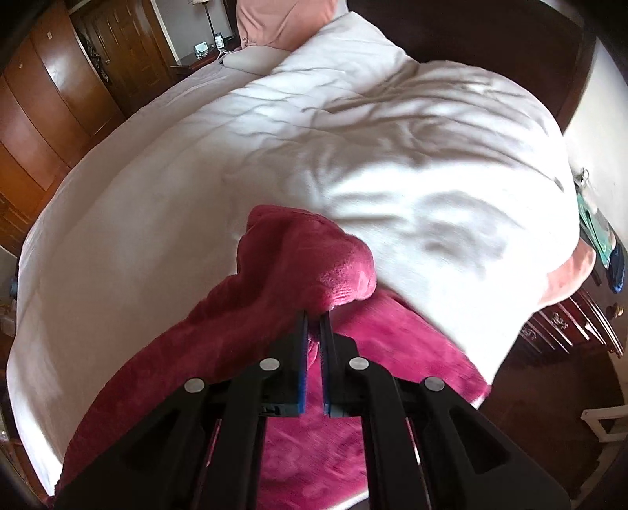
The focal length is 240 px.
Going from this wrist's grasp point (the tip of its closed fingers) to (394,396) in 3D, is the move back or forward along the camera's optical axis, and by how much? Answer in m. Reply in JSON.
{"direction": "back", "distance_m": 0.073}

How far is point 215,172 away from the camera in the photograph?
36.0cm

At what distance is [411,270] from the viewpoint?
0.217 m

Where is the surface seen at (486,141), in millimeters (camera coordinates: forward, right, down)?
(260, 259, -173)

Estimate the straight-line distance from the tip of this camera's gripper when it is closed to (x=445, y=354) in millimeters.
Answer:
136

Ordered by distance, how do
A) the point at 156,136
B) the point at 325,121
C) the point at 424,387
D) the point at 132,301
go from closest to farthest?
1. the point at 424,387
2. the point at 132,301
3. the point at 325,121
4. the point at 156,136

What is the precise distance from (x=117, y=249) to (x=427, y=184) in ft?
1.598

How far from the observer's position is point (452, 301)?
206 mm

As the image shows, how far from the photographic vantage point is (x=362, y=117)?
37.4 centimetres

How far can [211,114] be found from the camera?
41.7cm

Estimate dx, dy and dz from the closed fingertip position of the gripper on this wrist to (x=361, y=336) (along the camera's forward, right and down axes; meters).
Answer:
(0.056, 0.038, 0.027)

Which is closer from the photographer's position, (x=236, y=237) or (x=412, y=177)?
(x=412, y=177)

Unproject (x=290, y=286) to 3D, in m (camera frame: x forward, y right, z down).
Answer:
(0.117, -0.011, 0.014)

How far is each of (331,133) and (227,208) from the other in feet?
0.664

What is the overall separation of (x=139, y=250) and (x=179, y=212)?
0.305 feet

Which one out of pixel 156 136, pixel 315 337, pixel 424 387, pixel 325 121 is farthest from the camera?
pixel 156 136

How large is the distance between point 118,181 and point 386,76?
0.653 m

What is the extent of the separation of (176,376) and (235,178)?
304 mm

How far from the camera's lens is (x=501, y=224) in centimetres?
22.2

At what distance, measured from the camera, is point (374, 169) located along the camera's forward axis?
262mm

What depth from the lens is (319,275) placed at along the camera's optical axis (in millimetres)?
115

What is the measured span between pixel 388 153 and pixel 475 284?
7.39 inches

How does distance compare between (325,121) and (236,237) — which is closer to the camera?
(236,237)

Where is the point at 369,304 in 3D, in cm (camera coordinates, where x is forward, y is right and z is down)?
(19.4, 4.7, 3.9)

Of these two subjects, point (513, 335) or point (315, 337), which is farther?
point (513, 335)

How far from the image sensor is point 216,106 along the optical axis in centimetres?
42.5

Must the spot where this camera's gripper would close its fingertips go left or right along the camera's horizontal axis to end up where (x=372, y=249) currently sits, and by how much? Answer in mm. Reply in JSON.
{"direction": "right", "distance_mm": 56}
